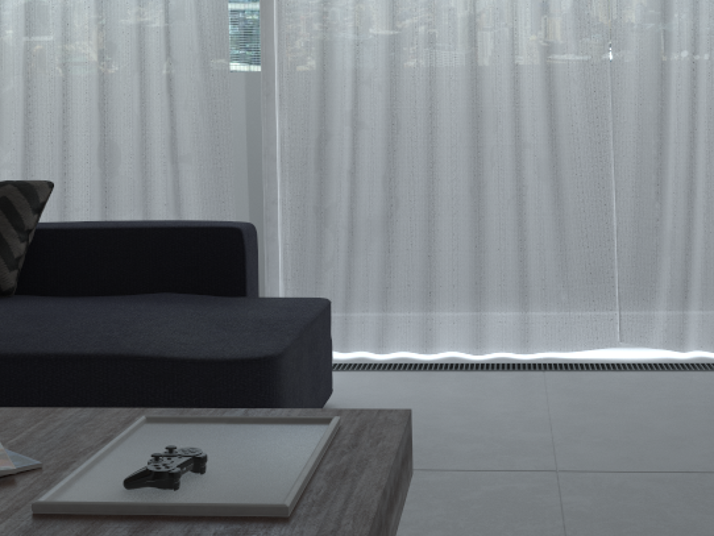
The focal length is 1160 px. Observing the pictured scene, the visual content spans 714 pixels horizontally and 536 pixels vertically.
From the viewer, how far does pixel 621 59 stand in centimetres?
376

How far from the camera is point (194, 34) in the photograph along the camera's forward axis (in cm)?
400

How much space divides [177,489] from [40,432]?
15.6 inches

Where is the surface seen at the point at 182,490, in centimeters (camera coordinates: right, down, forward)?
(-21, 26, 146)

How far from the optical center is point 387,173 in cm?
388

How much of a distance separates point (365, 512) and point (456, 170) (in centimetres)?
263

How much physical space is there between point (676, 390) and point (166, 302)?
147cm

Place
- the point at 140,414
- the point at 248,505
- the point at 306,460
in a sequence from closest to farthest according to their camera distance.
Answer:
the point at 248,505 → the point at 306,460 → the point at 140,414

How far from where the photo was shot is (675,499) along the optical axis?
2460 mm

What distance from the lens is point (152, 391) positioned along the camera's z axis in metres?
2.59

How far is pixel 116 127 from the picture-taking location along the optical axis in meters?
4.06

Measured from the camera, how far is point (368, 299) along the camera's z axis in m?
4.00

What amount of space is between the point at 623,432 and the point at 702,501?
0.54 m

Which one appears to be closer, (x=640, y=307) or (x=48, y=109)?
(x=640, y=307)

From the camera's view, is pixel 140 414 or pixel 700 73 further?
pixel 700 73

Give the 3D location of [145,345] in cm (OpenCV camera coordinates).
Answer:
(-47, 17, 264)

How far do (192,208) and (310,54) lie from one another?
673 mm

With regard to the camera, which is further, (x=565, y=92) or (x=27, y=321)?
(x=565, y=92)

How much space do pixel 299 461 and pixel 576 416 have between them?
5.61 feet

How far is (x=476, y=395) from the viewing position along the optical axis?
3411 mm

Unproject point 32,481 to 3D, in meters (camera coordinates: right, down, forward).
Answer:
(-0.41, 0.27, 1.53)

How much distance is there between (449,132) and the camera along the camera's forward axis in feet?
12.8

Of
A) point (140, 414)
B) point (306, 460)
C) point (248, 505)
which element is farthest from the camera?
point (140, 414)
